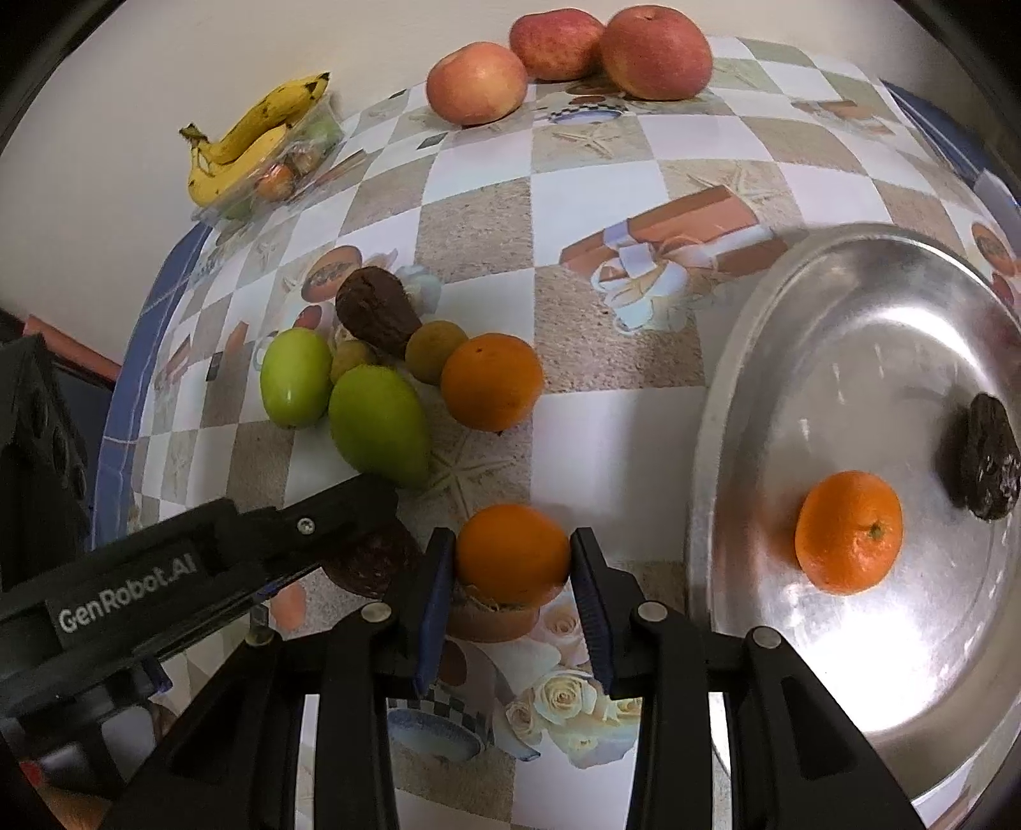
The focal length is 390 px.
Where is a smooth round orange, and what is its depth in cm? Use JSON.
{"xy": [512, 551], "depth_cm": 10.4}
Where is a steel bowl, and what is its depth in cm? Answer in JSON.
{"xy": [817, 367], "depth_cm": 11.1}
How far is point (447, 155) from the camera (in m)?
0.21
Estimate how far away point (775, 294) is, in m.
0.10
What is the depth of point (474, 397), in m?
0.13
